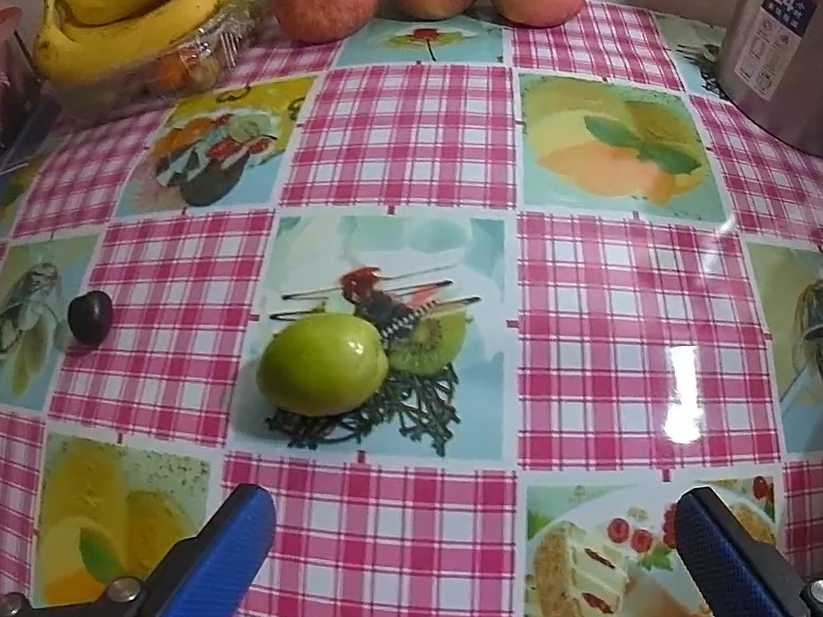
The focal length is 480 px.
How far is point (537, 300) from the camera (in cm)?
20.9
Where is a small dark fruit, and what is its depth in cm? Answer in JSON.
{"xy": [90, 315], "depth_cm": 18.5}
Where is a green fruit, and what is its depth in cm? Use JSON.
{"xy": [325, 365], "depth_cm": 16.3}
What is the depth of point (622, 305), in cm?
20.8
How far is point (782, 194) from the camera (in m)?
0.239
